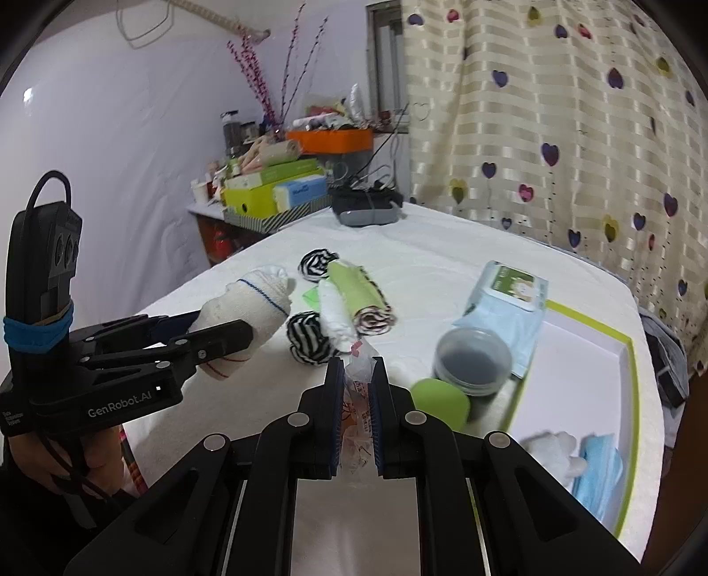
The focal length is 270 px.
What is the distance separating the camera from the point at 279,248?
51.8 centimetres

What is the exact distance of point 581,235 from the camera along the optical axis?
1.700ft

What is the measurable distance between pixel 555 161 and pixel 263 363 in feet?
2.647

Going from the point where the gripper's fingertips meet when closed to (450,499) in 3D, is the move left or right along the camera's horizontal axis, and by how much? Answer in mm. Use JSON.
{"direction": "right", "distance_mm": 21}

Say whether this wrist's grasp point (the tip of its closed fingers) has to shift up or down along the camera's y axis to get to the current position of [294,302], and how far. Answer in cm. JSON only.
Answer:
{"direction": "up", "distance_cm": 2.8}

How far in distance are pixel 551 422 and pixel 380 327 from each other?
222 millimetres

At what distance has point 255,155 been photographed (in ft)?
3.138

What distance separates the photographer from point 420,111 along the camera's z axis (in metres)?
0.573

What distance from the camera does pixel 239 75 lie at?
33.33 inches

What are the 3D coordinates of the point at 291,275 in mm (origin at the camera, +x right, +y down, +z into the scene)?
(-98, -35, 434)

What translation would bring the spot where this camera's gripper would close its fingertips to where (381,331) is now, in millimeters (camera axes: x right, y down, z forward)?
(33, 4, 189)

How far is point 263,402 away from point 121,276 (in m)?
1.116

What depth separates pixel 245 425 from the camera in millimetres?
224

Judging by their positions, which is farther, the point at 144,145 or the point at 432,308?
the point at 144,145

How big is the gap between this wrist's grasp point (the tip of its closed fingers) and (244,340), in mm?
73

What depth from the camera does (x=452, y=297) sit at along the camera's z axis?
367mm

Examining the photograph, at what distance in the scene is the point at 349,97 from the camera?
2.601ft

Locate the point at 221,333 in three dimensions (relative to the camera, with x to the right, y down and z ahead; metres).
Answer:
(-0.075, 0.021, 0.144)

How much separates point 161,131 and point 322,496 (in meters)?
1.282

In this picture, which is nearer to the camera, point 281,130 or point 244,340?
point 244,340

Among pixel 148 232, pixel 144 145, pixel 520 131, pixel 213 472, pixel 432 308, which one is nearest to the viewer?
pixel 213 472

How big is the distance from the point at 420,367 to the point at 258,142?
111.5 centimetres

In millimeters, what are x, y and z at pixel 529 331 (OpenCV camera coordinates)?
(174, 34, 226)

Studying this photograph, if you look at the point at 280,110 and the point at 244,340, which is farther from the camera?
the point at 280,110

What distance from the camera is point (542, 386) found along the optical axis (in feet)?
0.750

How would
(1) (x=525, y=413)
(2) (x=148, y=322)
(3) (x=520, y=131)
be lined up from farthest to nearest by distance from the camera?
(3) (x=520, y=131)
(1) (x=525, y=413)
(2) (x=148, y=322)

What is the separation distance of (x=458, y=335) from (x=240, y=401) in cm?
22.1
